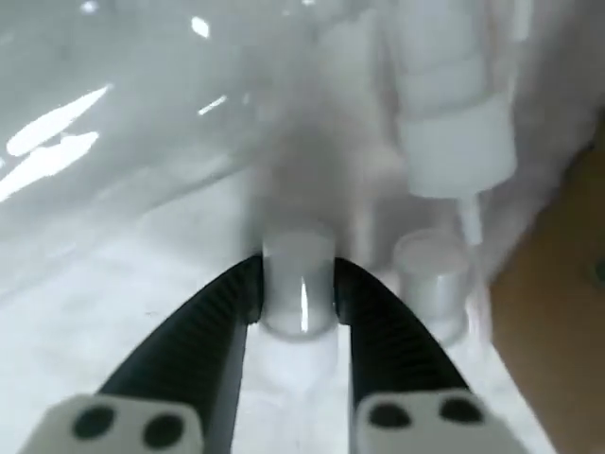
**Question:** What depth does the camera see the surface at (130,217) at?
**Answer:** Roughly 4.7 in

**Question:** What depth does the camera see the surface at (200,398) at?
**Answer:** Roughly 3.3 in

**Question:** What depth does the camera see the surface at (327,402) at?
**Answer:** Roughly 6.6 in

